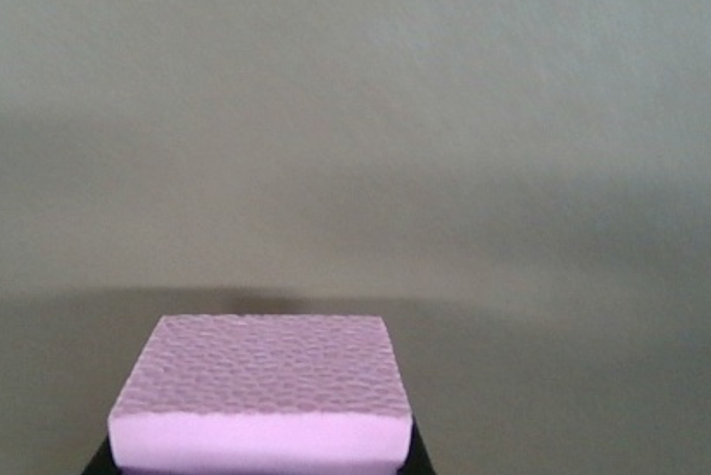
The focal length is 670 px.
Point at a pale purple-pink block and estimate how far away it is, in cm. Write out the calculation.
Location: (261, 429)
Edges: (121, 467), (397, 467)
Size in the image = 397 - 121 = 276 px
Actual size: about 5.1 cm
Depth = focal length * actual size / size in the image = 670 * 5.1 / 276 = 12.4 cm
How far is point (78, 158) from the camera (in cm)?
21.0
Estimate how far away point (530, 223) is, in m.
0.229
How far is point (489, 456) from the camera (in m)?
0.242
